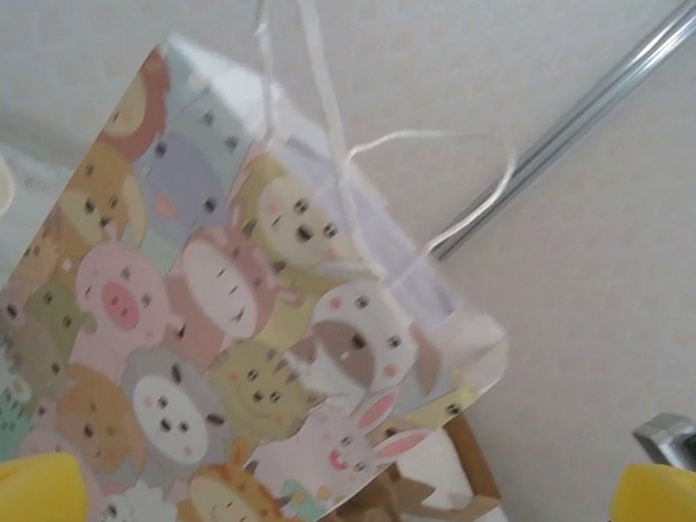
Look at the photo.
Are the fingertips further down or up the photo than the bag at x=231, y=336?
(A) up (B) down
B
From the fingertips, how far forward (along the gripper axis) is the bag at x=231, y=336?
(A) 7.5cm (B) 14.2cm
B
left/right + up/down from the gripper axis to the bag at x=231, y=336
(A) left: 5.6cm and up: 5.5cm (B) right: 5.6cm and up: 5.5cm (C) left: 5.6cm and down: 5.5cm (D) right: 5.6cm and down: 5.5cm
C
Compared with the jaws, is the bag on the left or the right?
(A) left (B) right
A
